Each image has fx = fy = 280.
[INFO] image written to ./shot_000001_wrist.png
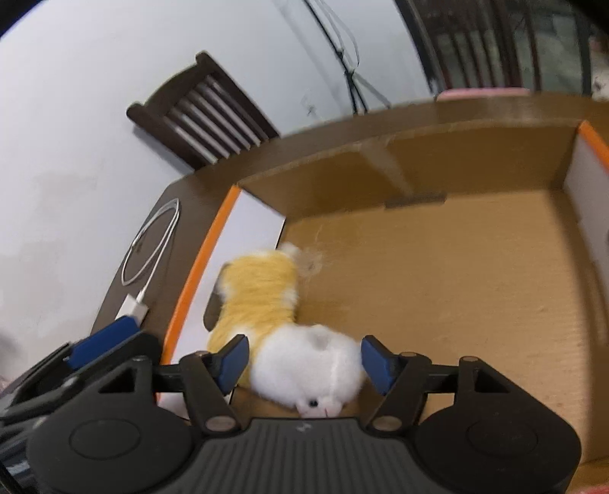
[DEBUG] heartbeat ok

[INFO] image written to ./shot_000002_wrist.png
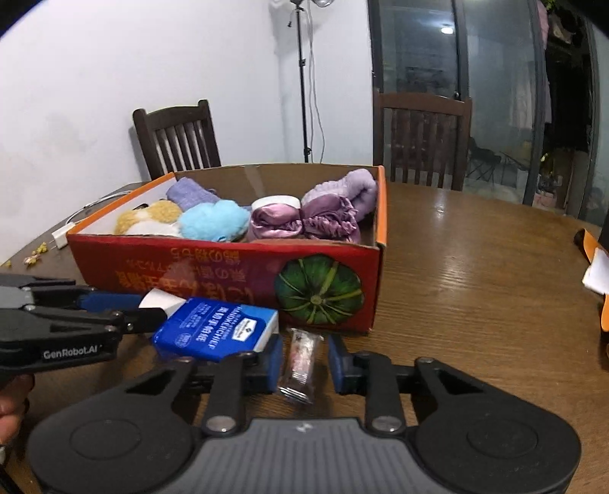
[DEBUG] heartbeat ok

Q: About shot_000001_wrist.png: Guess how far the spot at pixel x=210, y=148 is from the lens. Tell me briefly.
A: 0.72 m, roughly.
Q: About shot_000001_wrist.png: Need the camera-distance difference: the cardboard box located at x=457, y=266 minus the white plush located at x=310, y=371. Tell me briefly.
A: 0.04 m more distance.
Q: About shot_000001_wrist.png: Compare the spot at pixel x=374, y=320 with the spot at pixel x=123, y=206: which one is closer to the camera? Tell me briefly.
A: Looks like the spot at pixel x=374, y=320.
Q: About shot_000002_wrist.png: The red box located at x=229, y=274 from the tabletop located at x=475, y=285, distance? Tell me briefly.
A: Roughly 0.22 m.
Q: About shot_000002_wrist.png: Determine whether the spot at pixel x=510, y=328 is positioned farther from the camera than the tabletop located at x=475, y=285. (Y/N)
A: N
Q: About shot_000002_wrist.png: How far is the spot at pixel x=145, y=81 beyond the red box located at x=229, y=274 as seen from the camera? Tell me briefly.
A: Just about 0.50 m.
